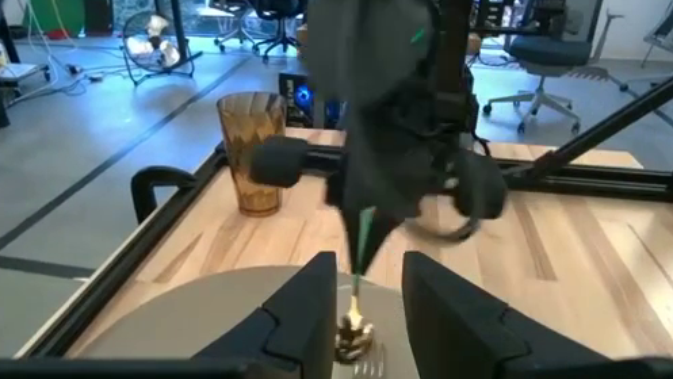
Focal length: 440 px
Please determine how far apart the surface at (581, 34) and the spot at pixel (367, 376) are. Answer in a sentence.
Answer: The 3D distance between the surface at (581, 34) and the spot at pixel (367, 376) comes to 3.34 meters.
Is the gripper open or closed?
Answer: Open
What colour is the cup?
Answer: Amber brown
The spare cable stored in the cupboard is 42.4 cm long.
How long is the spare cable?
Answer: 42.4 cm
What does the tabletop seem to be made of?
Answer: The tabletop seems to be made of wood.
